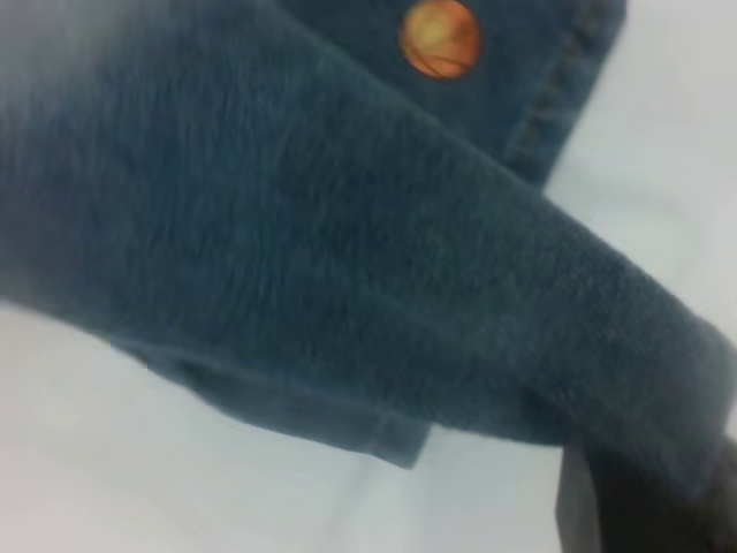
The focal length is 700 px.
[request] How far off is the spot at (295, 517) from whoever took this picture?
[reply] approximately 28.3 cm
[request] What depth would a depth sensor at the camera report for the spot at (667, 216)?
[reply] approximately 29.2 cm
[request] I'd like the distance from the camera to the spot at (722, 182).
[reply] approximately 29.4 cm
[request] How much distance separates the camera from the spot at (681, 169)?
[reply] approximately 29.2 cm
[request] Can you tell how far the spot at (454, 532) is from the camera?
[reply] approximately 29.0 cm
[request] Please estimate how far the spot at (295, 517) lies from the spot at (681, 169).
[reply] approximately 21.2 cm
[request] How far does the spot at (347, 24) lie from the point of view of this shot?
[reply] approximately 26.6 cm
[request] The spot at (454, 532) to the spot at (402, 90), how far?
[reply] approximately 17.9 cm
